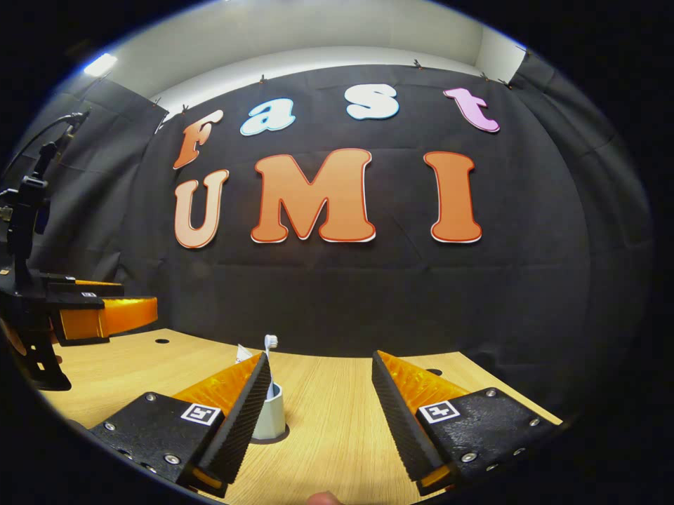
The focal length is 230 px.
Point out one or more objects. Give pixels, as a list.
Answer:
- toothbrush (271, 344)
- cup (273, 415)

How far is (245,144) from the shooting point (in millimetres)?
656

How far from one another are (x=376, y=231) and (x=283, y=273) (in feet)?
0.925

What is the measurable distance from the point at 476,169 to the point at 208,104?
1.180m

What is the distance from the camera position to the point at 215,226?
65.5cm

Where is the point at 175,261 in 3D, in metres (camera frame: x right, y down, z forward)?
(-0.598, 0.033, 0.680)

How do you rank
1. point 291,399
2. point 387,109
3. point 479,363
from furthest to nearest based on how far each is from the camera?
point 387,109 → point 479,363 → point 291,399

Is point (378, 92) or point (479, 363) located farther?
point (378, 92)

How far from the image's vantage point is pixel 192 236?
672 millimetres

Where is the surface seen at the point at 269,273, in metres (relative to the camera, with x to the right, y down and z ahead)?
(-0.190, 0.067, 0.617)

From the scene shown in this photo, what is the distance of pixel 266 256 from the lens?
0.619 metres

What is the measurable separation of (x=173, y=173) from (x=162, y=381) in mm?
869

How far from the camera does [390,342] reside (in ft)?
1.845

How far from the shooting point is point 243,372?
0.112 meters

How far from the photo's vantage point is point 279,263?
612 mm

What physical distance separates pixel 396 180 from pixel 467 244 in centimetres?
26.6

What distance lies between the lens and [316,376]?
451mm
